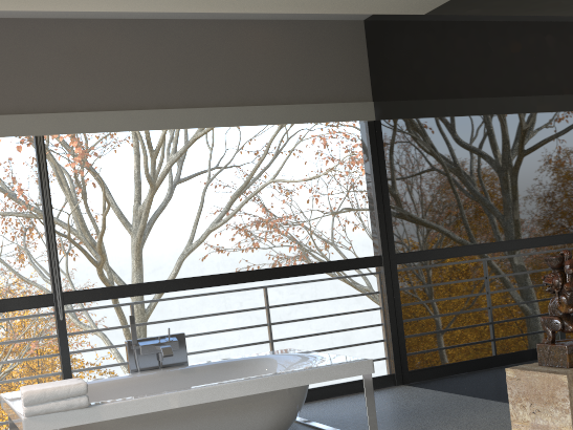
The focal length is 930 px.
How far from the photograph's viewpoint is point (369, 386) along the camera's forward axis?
17.5 ft

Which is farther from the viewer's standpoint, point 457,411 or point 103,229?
point 103,229

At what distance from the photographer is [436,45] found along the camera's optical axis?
6648mm

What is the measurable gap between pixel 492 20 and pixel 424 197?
1519 mm

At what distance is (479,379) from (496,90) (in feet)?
6.62

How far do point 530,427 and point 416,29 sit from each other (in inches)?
175

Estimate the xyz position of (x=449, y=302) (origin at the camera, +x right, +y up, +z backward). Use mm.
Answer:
(1202, -643, -6747)

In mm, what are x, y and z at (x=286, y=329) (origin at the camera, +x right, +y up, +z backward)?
(1, -1110, -8954)

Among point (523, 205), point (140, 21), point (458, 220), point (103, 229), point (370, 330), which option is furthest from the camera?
point (103, 229)

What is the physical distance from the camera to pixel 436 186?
6.80 m

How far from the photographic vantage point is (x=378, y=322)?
9.63 meters

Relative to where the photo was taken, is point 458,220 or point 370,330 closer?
point 458,220

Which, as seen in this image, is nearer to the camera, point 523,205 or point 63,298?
point 523,205

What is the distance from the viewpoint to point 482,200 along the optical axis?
6.25m

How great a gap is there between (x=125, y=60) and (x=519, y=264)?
3.19 meters

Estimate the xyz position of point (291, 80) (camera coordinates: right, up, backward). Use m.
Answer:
(0.05, 1.05, -7.38)

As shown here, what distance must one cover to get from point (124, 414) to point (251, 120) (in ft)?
9.93

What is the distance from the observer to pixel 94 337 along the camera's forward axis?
819 cm

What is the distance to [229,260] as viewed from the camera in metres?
8.80

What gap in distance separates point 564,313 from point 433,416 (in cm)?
321

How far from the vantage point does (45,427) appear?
468cm

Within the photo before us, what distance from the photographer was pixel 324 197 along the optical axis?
9.52 metres

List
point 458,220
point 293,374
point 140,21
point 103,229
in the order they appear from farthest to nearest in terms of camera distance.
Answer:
point 103,229 → point 140,21 → point 458,220 → point 293,374
